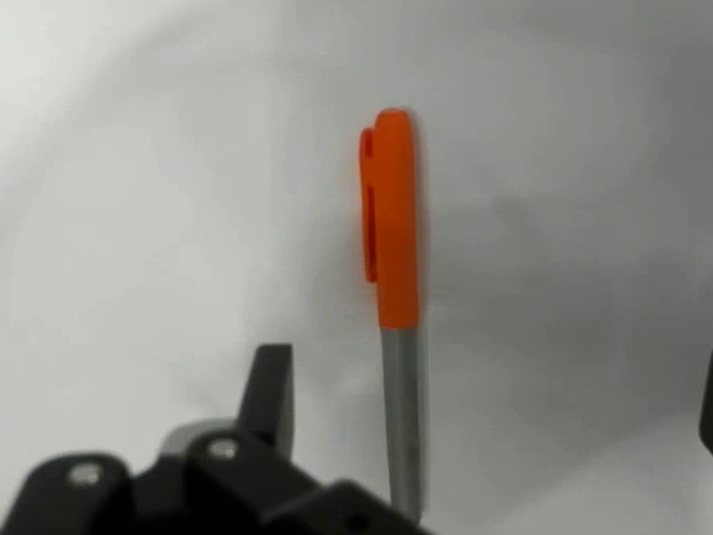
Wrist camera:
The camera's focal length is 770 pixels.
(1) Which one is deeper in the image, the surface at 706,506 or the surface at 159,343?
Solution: The surface at 706,506.
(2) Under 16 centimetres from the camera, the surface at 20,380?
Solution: No.
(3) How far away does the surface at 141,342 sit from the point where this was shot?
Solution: 23.2 centimetres.
